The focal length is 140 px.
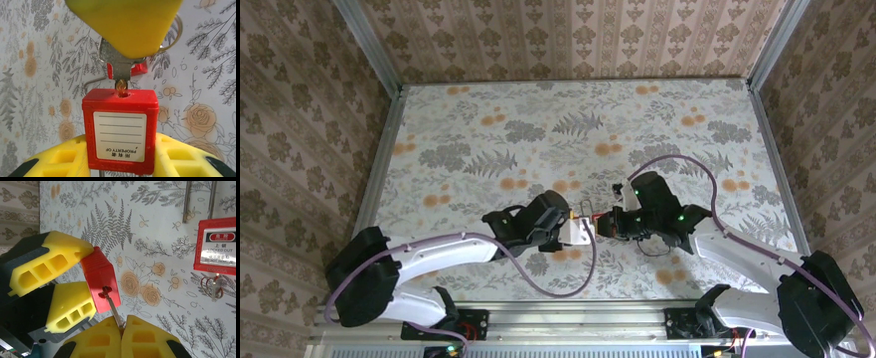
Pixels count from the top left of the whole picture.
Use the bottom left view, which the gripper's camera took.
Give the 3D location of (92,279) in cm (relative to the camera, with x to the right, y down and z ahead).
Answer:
(-1.8, 0.7, 9.8)

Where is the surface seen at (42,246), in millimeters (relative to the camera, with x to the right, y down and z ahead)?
(-51, -15, 95)

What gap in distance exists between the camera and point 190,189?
147 millimetres

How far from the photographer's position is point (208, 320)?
0.479 ft

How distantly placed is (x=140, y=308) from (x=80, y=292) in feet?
0.349

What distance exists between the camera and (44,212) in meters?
0.508

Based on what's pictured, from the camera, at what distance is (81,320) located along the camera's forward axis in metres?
0.135

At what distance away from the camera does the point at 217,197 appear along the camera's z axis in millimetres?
131

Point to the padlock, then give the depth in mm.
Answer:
(101, 273), 98 mm

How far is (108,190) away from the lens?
0.791ft

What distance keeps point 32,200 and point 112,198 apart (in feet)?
1.689

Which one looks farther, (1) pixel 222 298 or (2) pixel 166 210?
(2) pixel 166 210

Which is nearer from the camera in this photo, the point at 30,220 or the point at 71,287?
the point at 71,287

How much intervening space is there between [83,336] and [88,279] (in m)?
0.039

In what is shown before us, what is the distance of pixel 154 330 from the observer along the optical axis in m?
0.072

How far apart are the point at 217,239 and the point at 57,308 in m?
0.150

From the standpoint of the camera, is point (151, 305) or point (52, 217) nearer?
point (151, 305)

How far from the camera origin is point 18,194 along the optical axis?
55.0 cm

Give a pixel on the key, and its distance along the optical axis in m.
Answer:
(112, 308), 0.089 m
